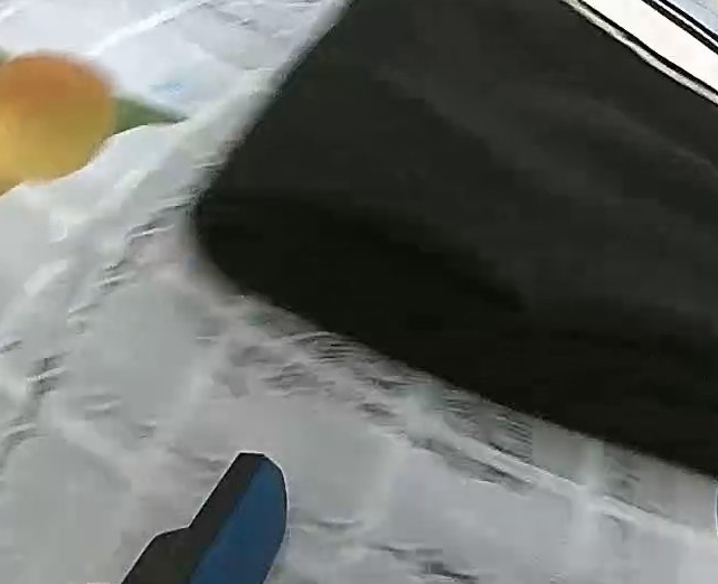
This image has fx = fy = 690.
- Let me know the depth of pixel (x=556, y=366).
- Around 14.7 cm.
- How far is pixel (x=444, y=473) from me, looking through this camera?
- Around 13.4 cm.
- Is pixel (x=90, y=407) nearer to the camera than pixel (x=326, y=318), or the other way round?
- Pixel (x=90, y=407).
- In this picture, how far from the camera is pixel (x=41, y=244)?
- Around 14.3 cm.
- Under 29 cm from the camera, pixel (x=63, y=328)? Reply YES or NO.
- YES.
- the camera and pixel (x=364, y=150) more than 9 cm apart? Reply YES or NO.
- YES.
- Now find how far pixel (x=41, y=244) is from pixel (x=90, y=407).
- Around 4.2 cm.
